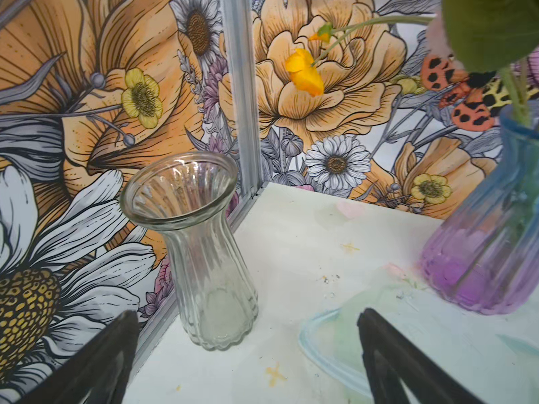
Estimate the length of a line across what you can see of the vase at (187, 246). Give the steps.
Actual span ≈ 22.5 cm
Edges: (174, 155), (203, 347)
Apparent span = √((203 − 174)² + (347 − 155)²) = 194 px
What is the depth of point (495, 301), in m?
0.279
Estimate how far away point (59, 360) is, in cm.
25.5
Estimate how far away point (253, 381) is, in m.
0.260
